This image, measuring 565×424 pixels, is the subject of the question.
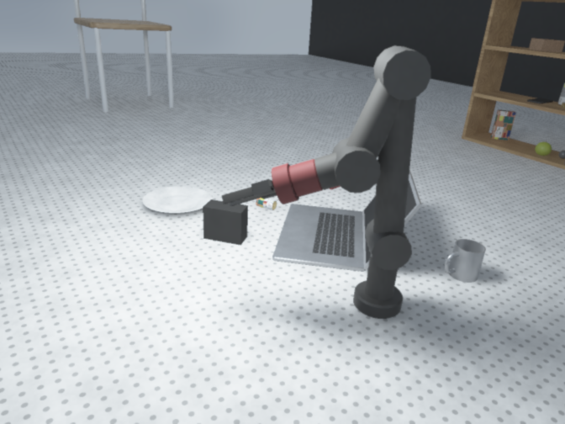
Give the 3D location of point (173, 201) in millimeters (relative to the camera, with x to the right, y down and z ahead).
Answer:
(-351, -34, 1448)

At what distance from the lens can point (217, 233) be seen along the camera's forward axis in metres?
1.219

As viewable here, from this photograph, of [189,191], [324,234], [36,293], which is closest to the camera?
[36,293]

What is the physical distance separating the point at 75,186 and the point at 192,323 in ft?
2.828

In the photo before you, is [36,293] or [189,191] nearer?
[36,293]

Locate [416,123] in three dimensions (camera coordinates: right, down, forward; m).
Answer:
(0.842, -0.557, 2.741)

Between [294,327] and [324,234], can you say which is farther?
[324,234]

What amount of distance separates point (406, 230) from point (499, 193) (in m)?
0.583

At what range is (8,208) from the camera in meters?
1.351

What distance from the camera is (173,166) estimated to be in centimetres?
176.6

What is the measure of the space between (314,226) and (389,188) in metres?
0.491

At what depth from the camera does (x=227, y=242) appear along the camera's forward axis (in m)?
1.222

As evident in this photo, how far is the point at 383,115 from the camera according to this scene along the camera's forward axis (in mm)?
778

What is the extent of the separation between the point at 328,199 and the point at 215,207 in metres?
0.484

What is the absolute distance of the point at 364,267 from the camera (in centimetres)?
111.6

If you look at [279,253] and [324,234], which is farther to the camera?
[324,234]

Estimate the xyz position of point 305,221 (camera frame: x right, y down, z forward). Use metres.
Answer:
(0.071, 0.029, 1.344)

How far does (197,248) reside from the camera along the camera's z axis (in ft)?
3.899

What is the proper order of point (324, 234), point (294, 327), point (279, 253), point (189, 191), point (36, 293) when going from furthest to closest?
point (189, 191) > point (324, 234) > point (279, 253) > point (36, 293) > point (294, 327)

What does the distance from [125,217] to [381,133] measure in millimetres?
857

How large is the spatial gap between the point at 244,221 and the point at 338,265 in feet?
0.928

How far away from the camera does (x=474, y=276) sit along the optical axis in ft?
3.590

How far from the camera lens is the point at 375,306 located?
3.075ft
